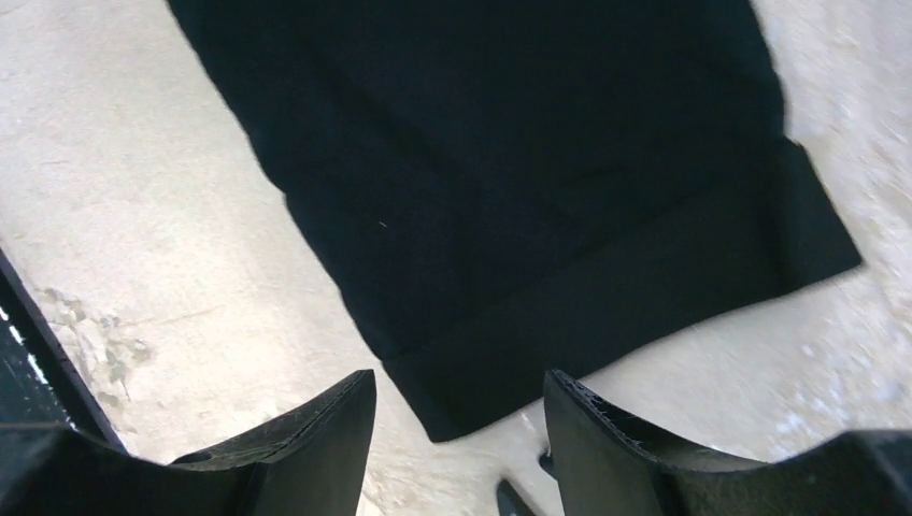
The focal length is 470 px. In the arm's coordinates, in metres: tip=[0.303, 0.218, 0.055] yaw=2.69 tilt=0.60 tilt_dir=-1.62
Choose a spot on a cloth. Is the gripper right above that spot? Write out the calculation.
Cloth: pixel (540, 171)
Where the gripper would land: (483, 335)
Offset right in the picture: about 0.020 m
Offset up in the picture: about 0.064 m
Picture right, in the arm's axes = (cos(yaw), sin(yaw)) = (cos(2.69), sin(2.69)) = (-0.900, 0.436)
Picture up, in the arm's axes = (-sin(yaw), cos(yaw)) = (-0.436, -0.900)
Move = offset right * picture right + offset up * picture up = 0.020 * (-0.900, 0.436) + 0.064 * (-0.436, -0.900) = (-0.046, -0.049) m
New position = tip + move = (0.303, 0.218) + (-0.046, -0.049) = (0.257, 0.169) m
Distance to move = sqrt((-0.046)^2 + (-0.049)^2) = 0.067 m
Lined up (within 0.02 m)? 0.067 >= 0.02, so no
